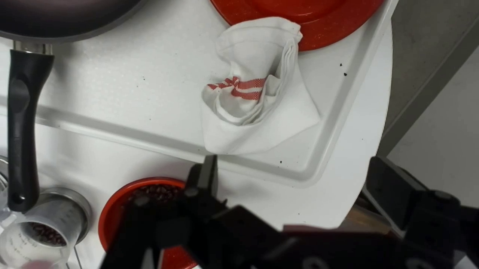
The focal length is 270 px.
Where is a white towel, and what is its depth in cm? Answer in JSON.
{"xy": [258, 108], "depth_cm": 30.7}
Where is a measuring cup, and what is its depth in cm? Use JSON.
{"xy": [39, 239], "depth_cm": 37.2}
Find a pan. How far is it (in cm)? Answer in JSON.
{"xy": [40, 22], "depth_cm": 31.0}
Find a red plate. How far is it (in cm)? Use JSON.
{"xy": [330, 19], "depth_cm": 34.6}
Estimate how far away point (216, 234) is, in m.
0.10
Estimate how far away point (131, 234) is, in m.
0.09
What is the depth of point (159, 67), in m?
0.36
